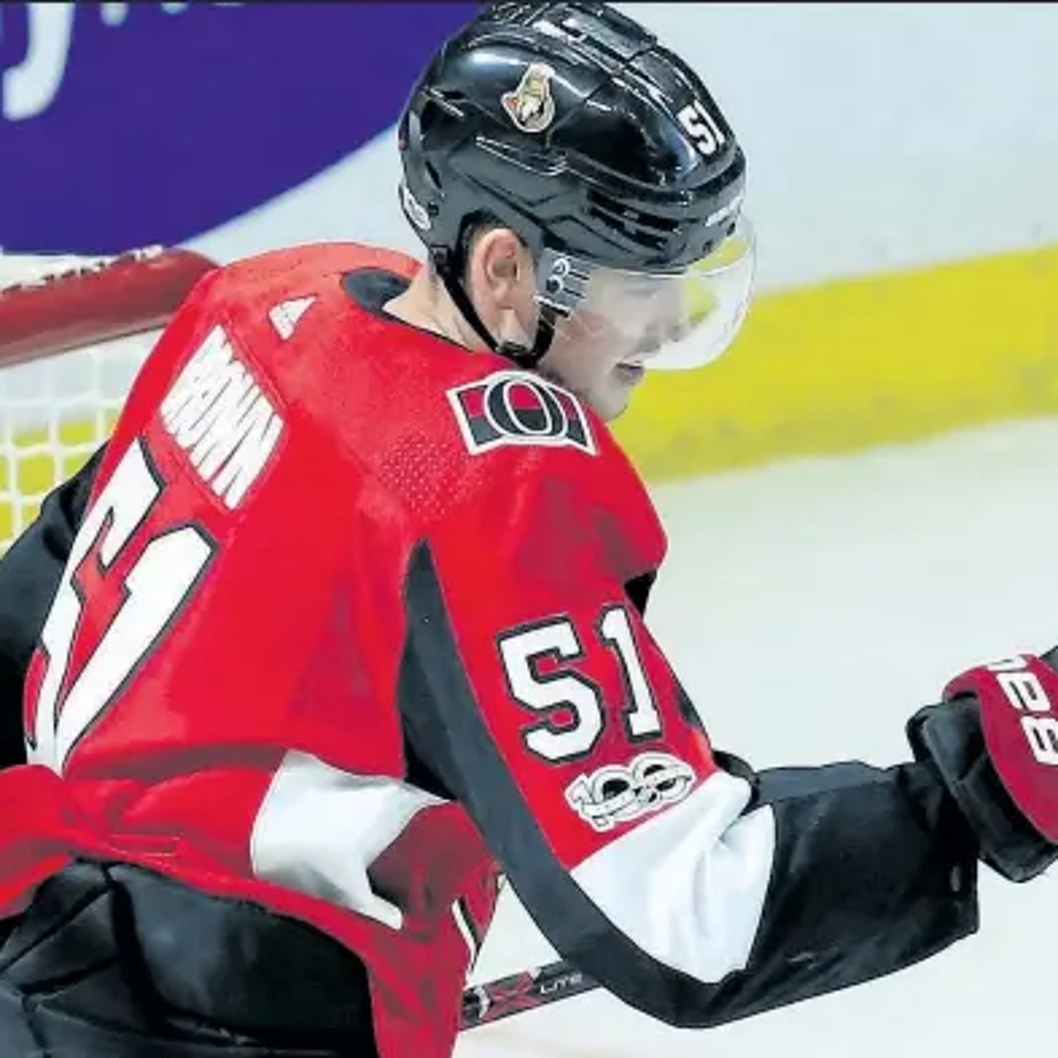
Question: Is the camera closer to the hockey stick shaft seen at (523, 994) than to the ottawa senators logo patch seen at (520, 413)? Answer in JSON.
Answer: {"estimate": false}

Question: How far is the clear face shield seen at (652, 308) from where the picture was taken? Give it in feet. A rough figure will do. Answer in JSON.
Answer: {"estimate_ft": 11}

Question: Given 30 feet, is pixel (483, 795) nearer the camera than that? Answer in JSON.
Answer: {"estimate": true}

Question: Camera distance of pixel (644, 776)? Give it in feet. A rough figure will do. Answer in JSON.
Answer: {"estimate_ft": 11}

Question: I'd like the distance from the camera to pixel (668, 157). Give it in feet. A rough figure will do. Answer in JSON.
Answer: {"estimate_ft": 11}

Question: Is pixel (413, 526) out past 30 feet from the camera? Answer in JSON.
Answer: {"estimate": false}

